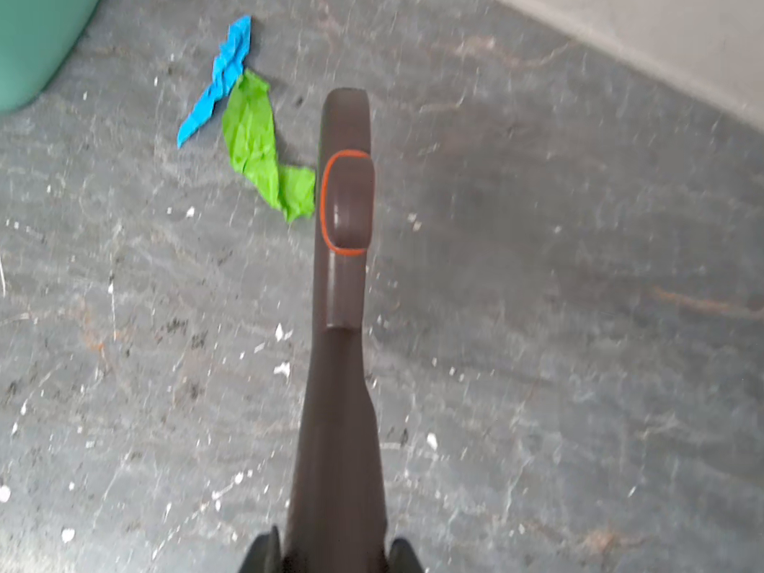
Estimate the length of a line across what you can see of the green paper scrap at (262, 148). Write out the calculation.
Physical span: about 10.9 cm
Edge pixels: (232, 90), (298, 218)
Span in pixels = sqrt((298 - 232)^2 + (218 - 90)^2) = 144 px
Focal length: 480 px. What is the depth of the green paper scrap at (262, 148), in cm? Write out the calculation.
Depth = focal length * physical span / span in pixels = 480 * 10.9 / 144 = 36.3 cm
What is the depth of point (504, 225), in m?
0.368
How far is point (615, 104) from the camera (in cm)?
39.6
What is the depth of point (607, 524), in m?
0.315
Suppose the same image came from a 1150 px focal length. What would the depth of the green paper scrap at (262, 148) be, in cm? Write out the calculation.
Depth = focal length * physical span / span in pixels = 1150 * 10.9 / 144 = 87.0 cm
